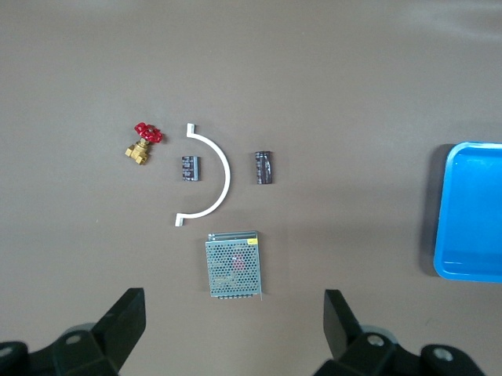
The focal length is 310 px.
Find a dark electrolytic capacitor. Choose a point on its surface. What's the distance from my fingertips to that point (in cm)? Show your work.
Where the fingertips would meet: pixel (234, 306), depth ≈ 16.4 cm
Dark electrolytic capacitor: pixel (263, 166), depth ≈ 57.5 cm
Ahead = object depth − fingertip depth = 57.5 − 16.4 = 41.1 cm
Right of the fingertips ≈ 3.0 cm
Down from the fingertips ≈ -10.9 cm
Distance = √(ahead² + right² + down²) = √(41.1² + 3.0² + (-10.9)²) = 42.6 cm
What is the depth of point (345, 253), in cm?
61.1
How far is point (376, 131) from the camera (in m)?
0.58
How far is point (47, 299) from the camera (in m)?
0.63
